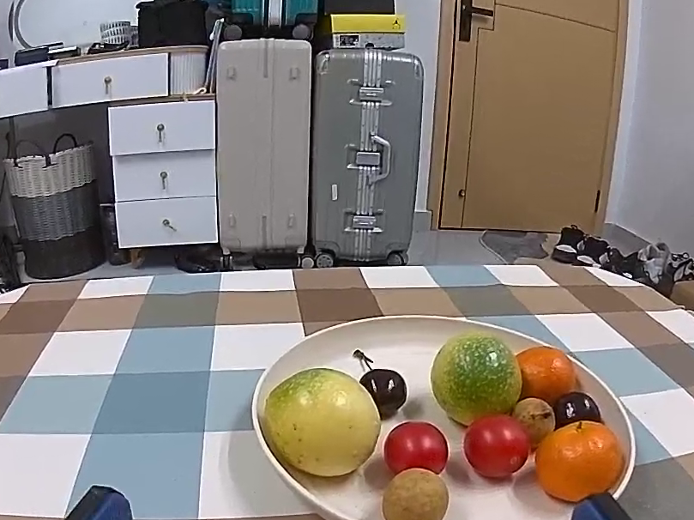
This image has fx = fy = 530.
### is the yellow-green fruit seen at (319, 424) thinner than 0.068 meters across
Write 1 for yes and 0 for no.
1

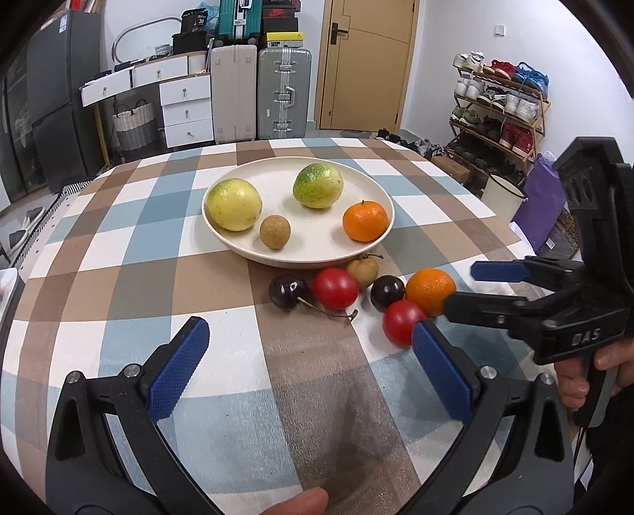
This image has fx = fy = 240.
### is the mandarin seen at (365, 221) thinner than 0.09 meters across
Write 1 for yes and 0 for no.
1

